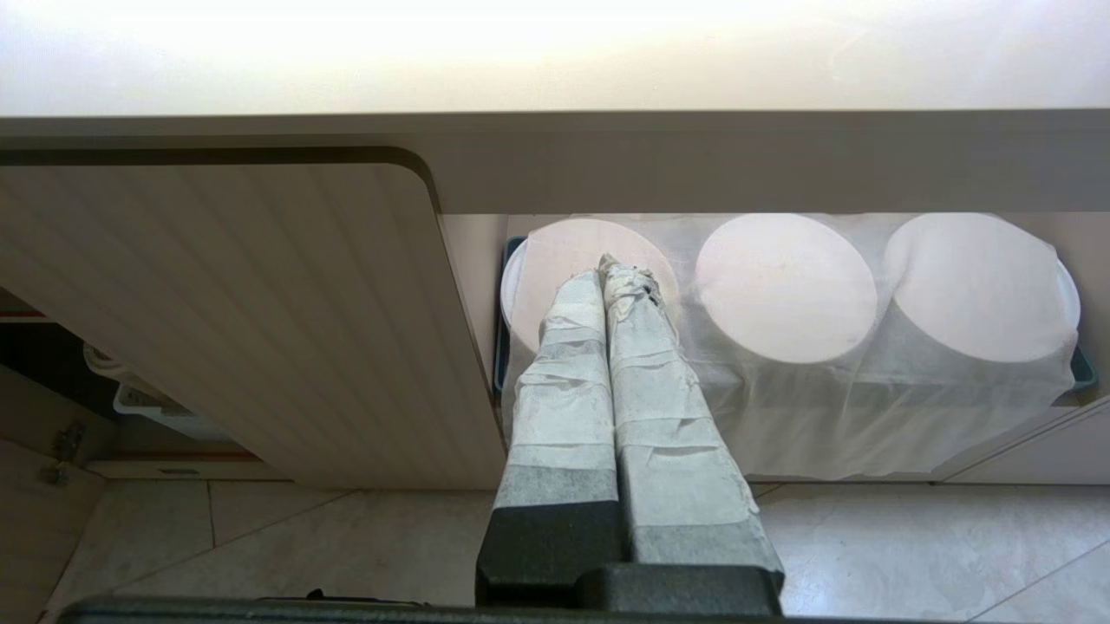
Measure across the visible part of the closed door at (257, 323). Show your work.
Physical size ≈ 39.5 cm
Edge pixels: (53, 320), (468, 327)
Size in pixels = √((468 − 53)² + (327 − 320)²) = 415 px
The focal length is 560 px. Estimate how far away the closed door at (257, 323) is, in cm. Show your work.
Distance from the camera = focal length × physical size ÷ size in pixels = 560 × 39.5 ÷ 415 = 53.3 cm
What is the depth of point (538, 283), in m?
0.764
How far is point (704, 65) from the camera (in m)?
0.340
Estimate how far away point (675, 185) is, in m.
0.384
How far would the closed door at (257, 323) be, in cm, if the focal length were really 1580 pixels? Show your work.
Distance from the camera = focal length × physical size ÷ size in pixels = 1580 × 39.5 ÷ 415 = 150.4 cm
